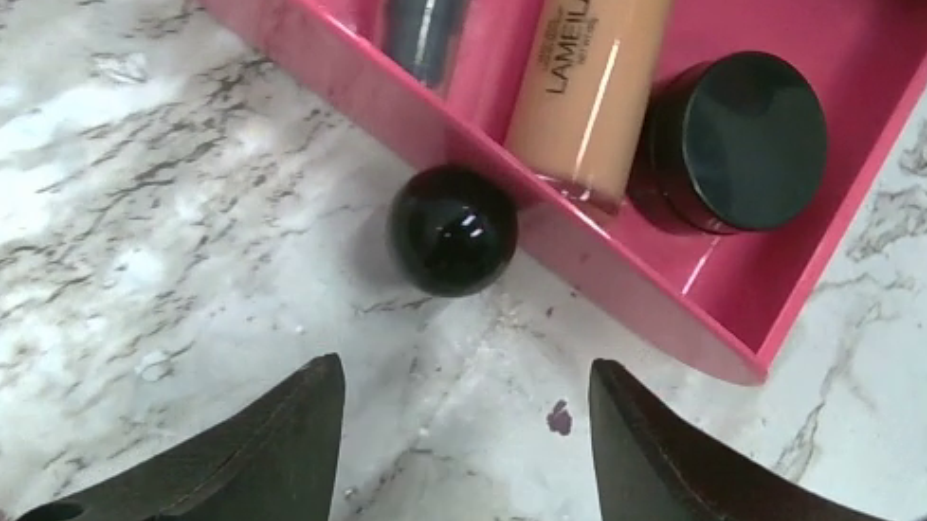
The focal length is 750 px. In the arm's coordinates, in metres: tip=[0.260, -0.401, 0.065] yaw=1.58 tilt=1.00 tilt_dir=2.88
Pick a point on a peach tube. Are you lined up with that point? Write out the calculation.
Peach tube: at (592, 63)
Spot straight below the gripper: (402, 367)
Gap right in the image ≈ 0.034 m
Gap up in the image ≈ 0.072 m
Image right, in the arm's axes = (cos(yaw), sin(yaw)) = (cos(1.58), sin(1.58)) = (-0.009, 1.000)
Image up, in the arm's axes = (-sin(yaw), cos(yaw)) = (-1.000, -0.009)
Move = gap right * image right + gap up * image up = 0.034 * (-0.009, 1.000) + 0.072 * (-1.000, -0.009) = (-0.072, 0.033) m
Target = tip + move = (0.260, -0.401) + (-0.072, 0.033) = (0.188, -0.368) m
Length of the move = sqrt((-0.072)^2 + 0.033^2) = 0.079 m
Lined up (within 0.02 m)? 0.079 >= 0.02, so no
